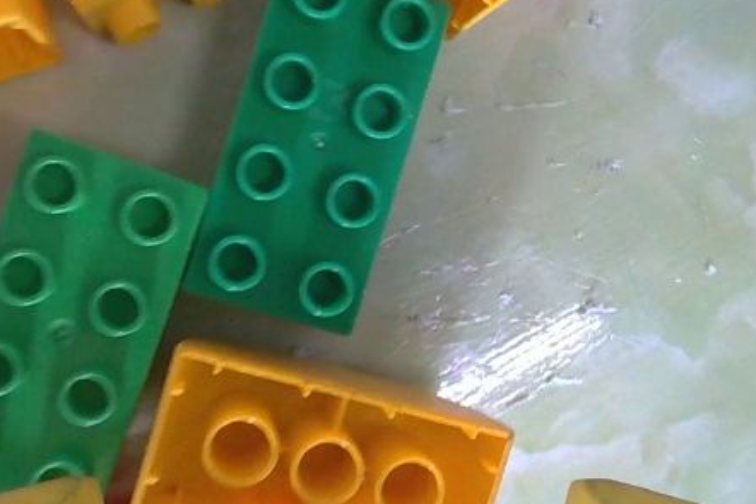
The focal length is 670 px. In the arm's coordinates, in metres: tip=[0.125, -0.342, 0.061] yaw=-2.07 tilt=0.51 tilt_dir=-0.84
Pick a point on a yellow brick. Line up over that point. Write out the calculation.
Yellow brick: at (325, 417)
Spot straight below the gripper: (306, 419)
Offset right in the picture ≈ 0.004 m
Offset up in the picture ≈ 0.000 m
Picture right, in the arm's axes = (cos(yaw), sin(yaw)) = (cos(-2.07), sin(-2.07)) = (-0.479, -0.878)
Picture up, in the arm's axes = (-sin(yaw), cos(yaw)) = (0.878, -0.479)
Move = offset right * picture right + offset up * picture up = 0.004 * (-0.479, -0.878) + 0.000 * (0.878, -0.479) = (-0.002, -0.004) m
Goal = tip + move = (0.125, -0.342) + (-0.002, -0.004) = (0.123, -0.346) m
Length of the move = sqrt((-0.002)^2 + (-0.004)^2) = 0.004 m
Lined up before moving (within 0.02 m)? 0.004 < 0.02, so yes
